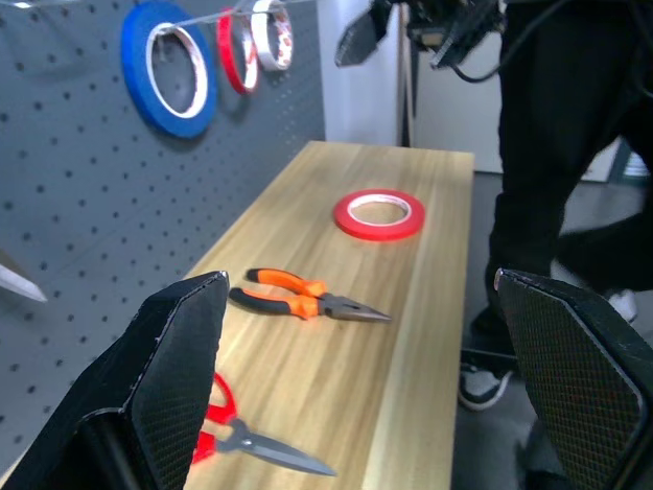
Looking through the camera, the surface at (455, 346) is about 349 millimetres away.
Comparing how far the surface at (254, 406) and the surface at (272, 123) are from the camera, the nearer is the surface at (254, 406).
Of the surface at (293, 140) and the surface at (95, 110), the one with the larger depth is the surface at (293, 140).
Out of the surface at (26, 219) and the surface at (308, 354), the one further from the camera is the surface at (308, 354).
